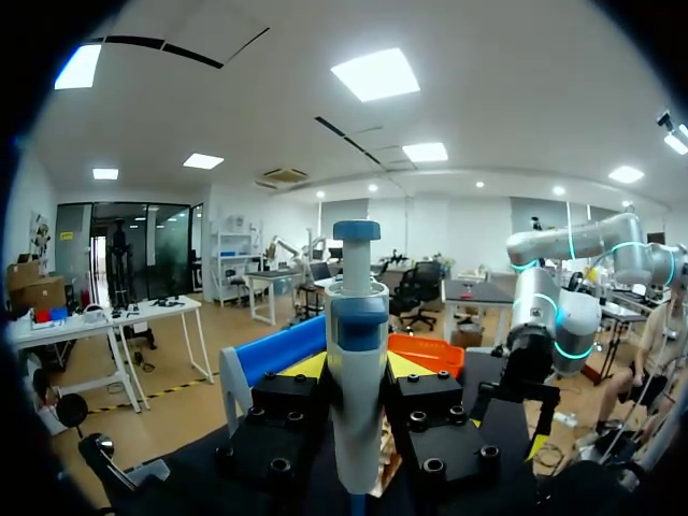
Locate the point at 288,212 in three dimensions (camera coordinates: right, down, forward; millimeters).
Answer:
(-1789, -1522, 5891)

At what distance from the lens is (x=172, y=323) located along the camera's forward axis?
107.36 inches

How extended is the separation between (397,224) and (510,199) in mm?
3007

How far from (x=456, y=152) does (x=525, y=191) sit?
2466 millimetres

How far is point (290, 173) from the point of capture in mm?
4053

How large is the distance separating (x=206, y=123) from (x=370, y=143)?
7.234ft

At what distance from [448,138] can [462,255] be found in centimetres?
320.4

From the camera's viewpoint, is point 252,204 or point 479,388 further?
point 252,204

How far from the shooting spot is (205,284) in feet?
13.934

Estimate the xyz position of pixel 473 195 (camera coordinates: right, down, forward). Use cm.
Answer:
(288.0, -177.7, 480.0)

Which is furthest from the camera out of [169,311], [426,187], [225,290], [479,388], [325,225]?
[325,225]

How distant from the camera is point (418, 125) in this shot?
2249 millimetres

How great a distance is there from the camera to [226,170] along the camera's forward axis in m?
3.472

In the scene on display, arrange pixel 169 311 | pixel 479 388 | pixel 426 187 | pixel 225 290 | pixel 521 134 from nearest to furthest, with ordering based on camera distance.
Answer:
pixel 479 388, pixel 169 311, pixel 521 134, pixel 225 290, pixel 426 187

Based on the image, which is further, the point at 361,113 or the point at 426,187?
the point at 426,187

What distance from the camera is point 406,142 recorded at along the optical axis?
276.1 centimetres

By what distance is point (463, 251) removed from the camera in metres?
4.995

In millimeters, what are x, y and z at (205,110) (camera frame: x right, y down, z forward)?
(-1576, -1678, 1585)

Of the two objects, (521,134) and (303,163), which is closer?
(521,134)

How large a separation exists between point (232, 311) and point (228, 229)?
183.1 cm

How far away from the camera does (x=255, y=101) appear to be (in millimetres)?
1664

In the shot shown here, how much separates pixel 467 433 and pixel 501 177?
458.6 cm

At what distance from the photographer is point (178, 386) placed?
4.439ft
